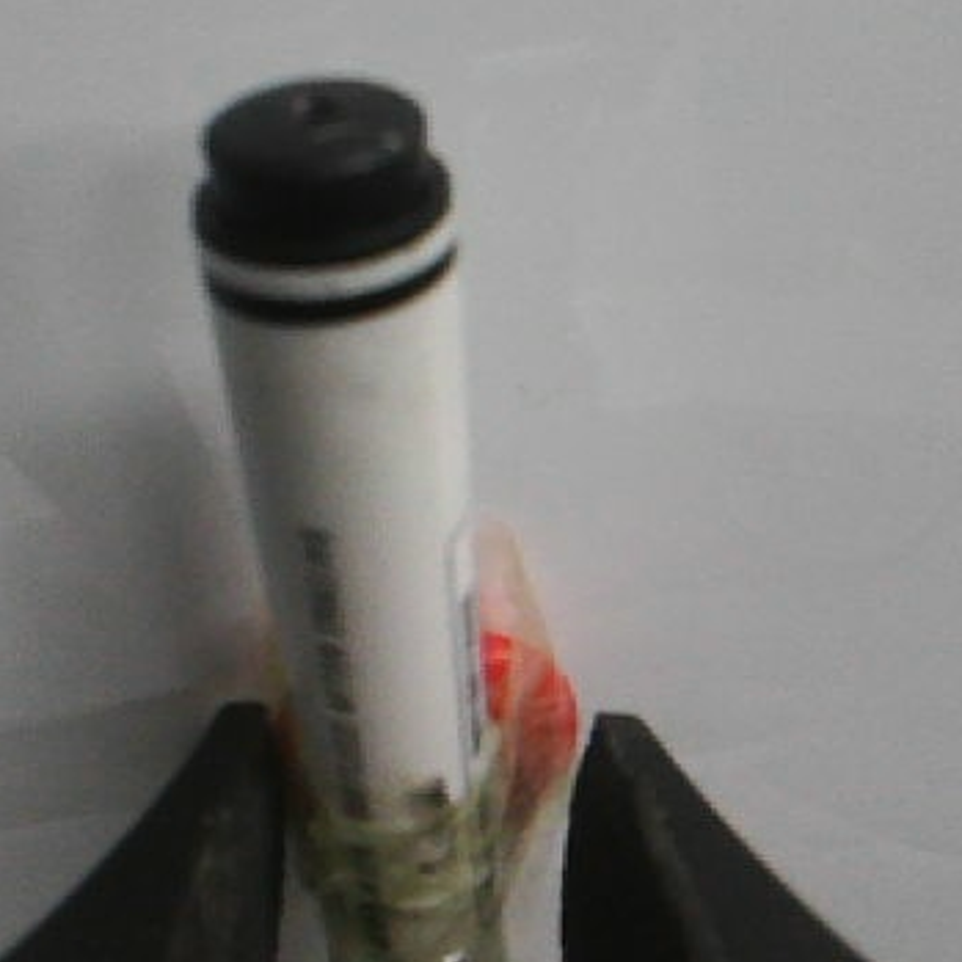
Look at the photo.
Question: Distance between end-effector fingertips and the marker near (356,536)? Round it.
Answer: 4 cm

